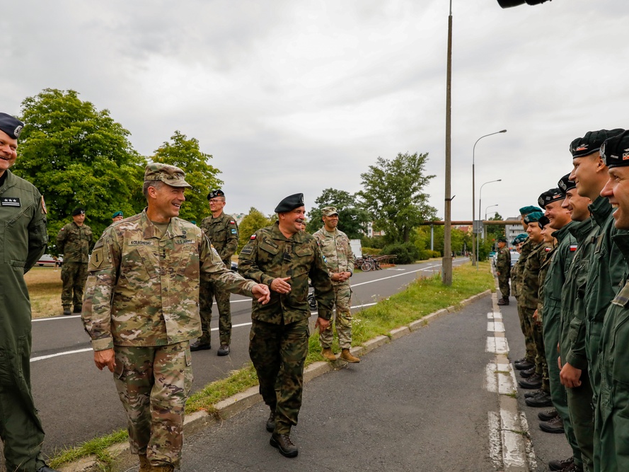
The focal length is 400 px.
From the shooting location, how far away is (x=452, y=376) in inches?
210

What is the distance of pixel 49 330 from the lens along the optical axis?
7.61 metres

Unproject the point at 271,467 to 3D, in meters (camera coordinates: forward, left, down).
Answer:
(3.07, 0.33, 1.78)

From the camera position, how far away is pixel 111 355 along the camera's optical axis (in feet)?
8.88

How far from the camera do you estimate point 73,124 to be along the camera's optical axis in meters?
20.5

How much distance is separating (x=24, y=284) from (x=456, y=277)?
1839 cm

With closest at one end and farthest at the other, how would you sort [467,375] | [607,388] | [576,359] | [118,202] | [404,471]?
1. [607,388]
2. [576,359]
3. [404,471]
4. [467,375]
5. [118,202]

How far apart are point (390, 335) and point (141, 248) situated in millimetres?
5439

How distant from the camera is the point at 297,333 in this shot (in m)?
3.62

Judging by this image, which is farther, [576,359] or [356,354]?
[356,354]

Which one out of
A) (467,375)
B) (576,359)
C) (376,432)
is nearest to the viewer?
(576,359)

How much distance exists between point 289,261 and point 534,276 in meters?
3.66

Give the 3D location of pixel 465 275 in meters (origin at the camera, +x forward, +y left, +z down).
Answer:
(21.05, -8.10, 2.12)

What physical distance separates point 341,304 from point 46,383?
3.84 meters

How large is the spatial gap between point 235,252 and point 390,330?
3.42 metres

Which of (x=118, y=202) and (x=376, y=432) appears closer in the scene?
(x=376, y=432)

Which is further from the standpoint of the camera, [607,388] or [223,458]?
[223,458]

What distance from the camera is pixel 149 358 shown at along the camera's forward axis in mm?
2813

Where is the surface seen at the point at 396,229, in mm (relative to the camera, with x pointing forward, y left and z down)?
(54170, -11259, -856)

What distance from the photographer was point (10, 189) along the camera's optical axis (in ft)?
9.52

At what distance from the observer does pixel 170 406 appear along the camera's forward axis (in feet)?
8.90

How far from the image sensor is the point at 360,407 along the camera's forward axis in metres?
4.26

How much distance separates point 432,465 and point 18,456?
9.63 ft
